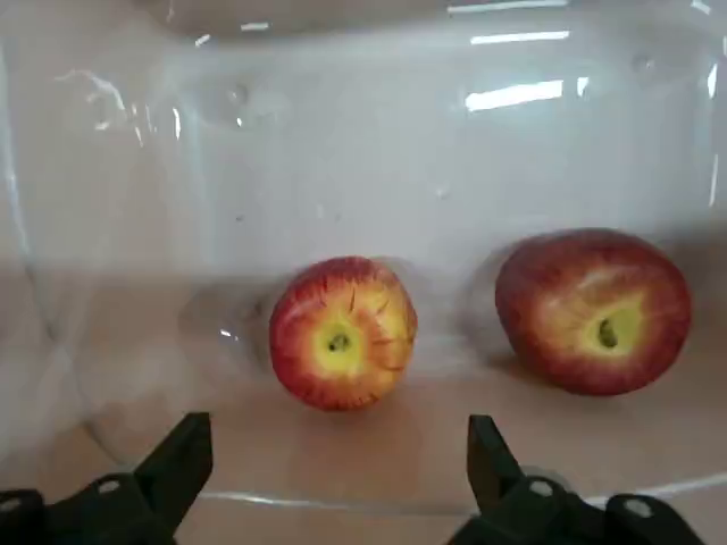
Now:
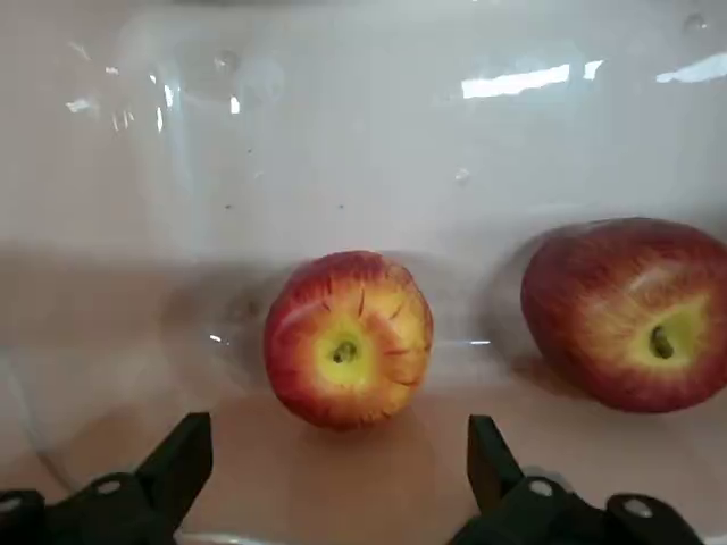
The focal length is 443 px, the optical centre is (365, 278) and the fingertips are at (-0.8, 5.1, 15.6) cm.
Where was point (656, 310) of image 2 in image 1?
[601, 306]
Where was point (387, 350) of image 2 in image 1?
[375, 340]
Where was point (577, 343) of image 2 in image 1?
[536, 336]
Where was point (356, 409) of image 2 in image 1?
[348, 392]
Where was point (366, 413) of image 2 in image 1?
[357, 396]
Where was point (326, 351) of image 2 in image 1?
[323, 341]
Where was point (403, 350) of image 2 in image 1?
[389, 340]
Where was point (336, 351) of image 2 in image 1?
[331, 342]
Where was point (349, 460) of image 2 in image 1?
[342, 436]
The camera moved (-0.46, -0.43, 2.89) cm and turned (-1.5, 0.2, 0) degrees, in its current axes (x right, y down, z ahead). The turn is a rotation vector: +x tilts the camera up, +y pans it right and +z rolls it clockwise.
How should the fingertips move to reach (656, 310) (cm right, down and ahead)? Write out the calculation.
Match in image 1: (601, 306)
Lens distortion: small
Corrected for the turn = (601, 306) rotated by (1.5, -0.2, 0) degrees = (599, 294)
Shift in x = 599 - 656 = -57 px
Pixels from centre = 599 - 365 = 234 px
Depth = (focal length * move right - pixels from centre * move ahead) / shift = (443 * (-0.46) - 234 * 2.89) / (-57) = (-203.78 - 676.26) / (-57) = -880.04 / (-57) = 15.4 cm
Right of the camera = (x - centre x) * depth / focal length = (656 - 365) * 15.4 / 443 = 10.1 cm
Down from the camera = (y - centre y) * depth / focal length = (310 - 278) * 15.4 / 443 = 1.1 cm
From the fingertips = (right, down, depth) - fingertips = (10.1, 1.1, 15.4) - (-0.8, 5.1, 15.6) = (10.9, -4.0, -0.2) cm
Between the fingers? no
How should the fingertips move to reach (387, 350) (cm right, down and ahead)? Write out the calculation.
Match in image 1: (375, 340)
Lens distortion: small
Corrected for the turn = (375, 340) rotated by (1.5, -0.2, 0) degrees = (373, 328)
Shift in y = 328 - 350 = -22 px
Pixels from centre = 328 - 278 = 50 px
Depth = (focal length * move down - pixels from centre * move ahead) / shift = (443 * (-0.43) - 50 * 2.89) / (-22) = (-190.49 - 144.5) / (-22) = -334.99 / (-22) = 15.2 cm
Right of the camera = (x - centre x) * depth / focal length = (387 - 365) * 15.2 / 443 = 0.8 cm
Down from the camera = (y - centre y) * depth / focal length = (350 - 278) * 15.2 / 443 = 2.5 cm
From the fingertips = (right, down, depth) - fingertips = (0.8, 2.5, 15.2) - (-0.8, 5.1, 15.6) = (1.6, -2.6, -0.4) cm
Between the fingers? no
